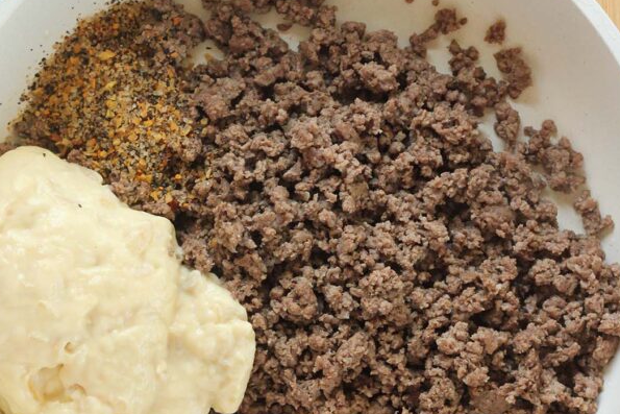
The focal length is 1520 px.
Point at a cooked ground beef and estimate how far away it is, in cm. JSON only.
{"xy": [383, 265], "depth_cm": 52.7}
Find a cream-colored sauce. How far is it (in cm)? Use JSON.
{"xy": [92, 326], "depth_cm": 50.1}
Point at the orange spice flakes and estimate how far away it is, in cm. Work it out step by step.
Position in the image: (122, 99)
Endpoints: (122, 1), (126, 201)
Size in pixels = sqrt((126 - 122)^2 + (201 - 1)^2) = 200 px
Actual size ≈ 7.1 cm
Depth = focal length * actual size / size in pixels = 1520 * 7.1 / 200 = 54.0 cm
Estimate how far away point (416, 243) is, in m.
0.529
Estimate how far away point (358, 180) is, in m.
0.532
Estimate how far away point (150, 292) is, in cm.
50.9
